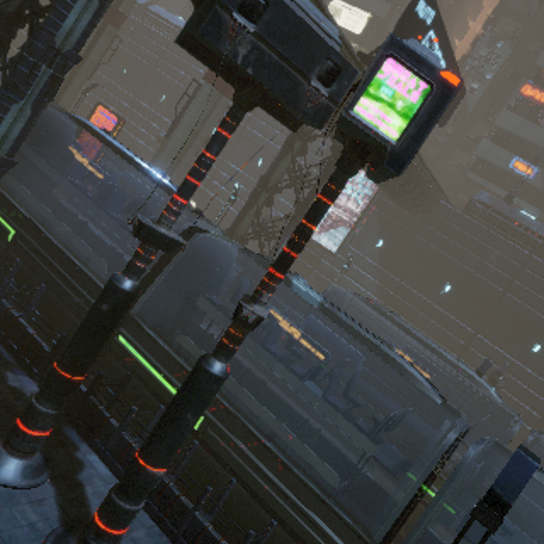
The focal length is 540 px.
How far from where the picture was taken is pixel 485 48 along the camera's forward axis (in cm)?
4678

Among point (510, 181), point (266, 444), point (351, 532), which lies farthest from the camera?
point (510, 181)

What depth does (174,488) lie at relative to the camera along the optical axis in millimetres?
11135

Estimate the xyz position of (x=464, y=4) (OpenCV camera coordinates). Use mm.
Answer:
(23256, -31933, 61811)

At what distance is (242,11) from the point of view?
336 inches

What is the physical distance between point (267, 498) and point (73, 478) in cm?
377

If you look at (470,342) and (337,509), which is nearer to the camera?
(337,509)

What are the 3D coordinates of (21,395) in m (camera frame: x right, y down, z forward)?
(-5.20, 2.64, 12.68)

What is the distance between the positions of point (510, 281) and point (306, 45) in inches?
1089

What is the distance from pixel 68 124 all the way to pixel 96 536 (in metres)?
14.5

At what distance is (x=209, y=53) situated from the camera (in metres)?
9.43

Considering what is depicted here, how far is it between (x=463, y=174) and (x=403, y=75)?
4055 cm

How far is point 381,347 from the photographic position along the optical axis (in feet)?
39.5

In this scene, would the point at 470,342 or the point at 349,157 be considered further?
the point at 470,342

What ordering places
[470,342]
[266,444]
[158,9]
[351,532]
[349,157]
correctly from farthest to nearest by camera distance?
[158,9], [470,342], [266,444], [351,532], [349,157]

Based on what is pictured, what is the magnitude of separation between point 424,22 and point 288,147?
30.4ft

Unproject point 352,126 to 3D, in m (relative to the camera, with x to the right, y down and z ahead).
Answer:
(1.15, -1.98, 7.33)

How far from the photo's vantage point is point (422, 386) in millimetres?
11401

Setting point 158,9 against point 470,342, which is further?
point 158,9

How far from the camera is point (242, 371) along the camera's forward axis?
47.4 feet

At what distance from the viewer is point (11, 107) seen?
44.8ft

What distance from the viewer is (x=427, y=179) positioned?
1274 inches

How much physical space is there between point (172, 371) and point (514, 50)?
4607 cm
